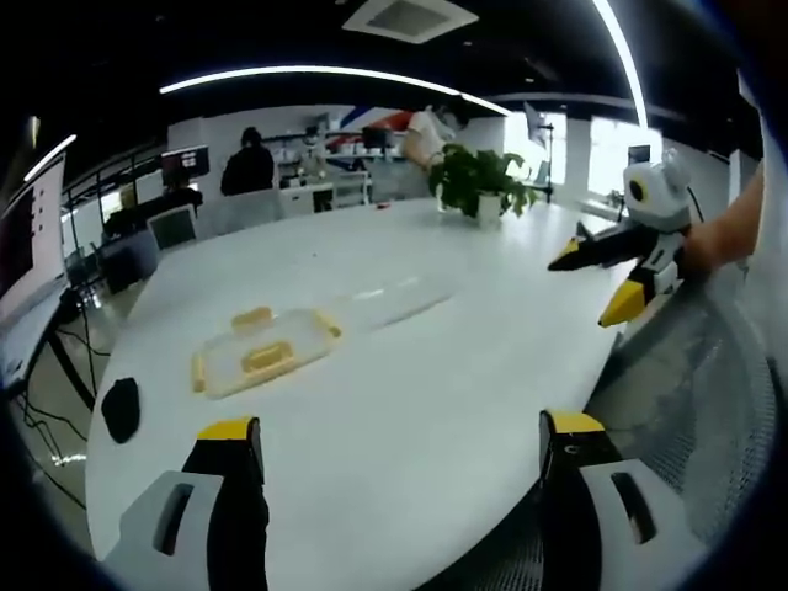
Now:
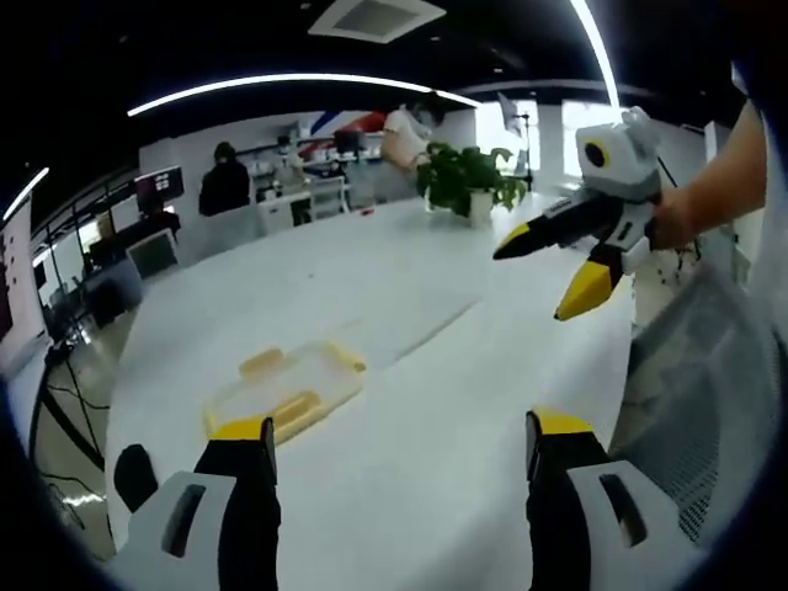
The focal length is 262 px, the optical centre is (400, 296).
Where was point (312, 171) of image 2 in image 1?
[338, 164]
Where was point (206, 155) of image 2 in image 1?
[234, 138]
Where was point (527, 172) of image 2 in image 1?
[547, 184]
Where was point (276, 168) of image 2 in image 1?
[302, 157]
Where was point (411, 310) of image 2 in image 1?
[398, 292]
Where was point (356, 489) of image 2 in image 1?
[305, 433]
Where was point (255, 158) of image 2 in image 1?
[283, 145]
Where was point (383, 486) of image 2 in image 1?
[329, 435]
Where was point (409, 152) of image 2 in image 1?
[428, 151]
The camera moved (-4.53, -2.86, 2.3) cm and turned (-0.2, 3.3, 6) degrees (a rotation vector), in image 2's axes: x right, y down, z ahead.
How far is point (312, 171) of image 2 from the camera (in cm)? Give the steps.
Same point in image 1: (338, 164)
Lens distortion: too large to triangulate
Estimated depth: about 430.9 cm
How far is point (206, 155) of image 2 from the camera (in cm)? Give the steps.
Same point in image 1: (234, 138)
Lens distortion: too large to triangulate
Estimated depth: about 303.7 cm
